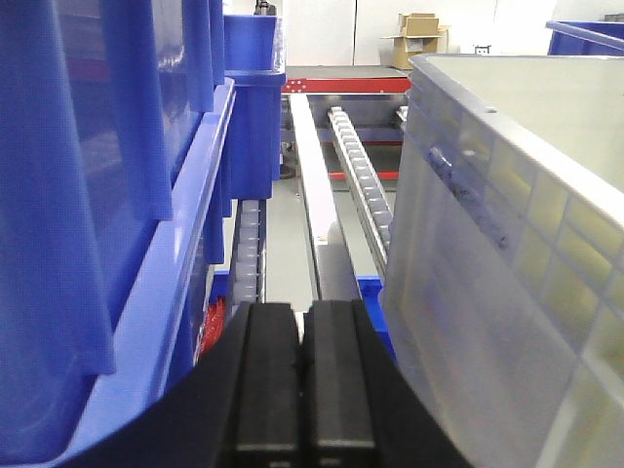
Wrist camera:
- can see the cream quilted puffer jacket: nope
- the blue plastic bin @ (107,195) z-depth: 19.9 cm
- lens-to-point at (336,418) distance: 7.5 cm
